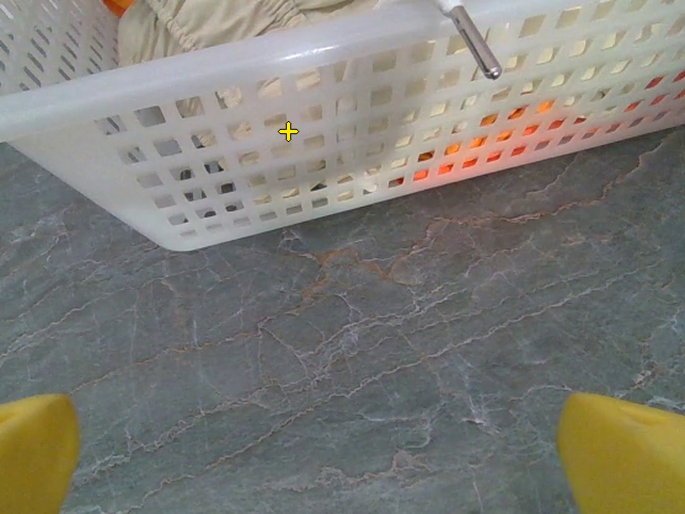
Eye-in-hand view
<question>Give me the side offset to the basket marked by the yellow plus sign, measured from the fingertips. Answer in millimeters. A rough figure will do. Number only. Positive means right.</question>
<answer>-9</answer>
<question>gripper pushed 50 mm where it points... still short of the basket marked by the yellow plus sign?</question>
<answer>yes</answer>
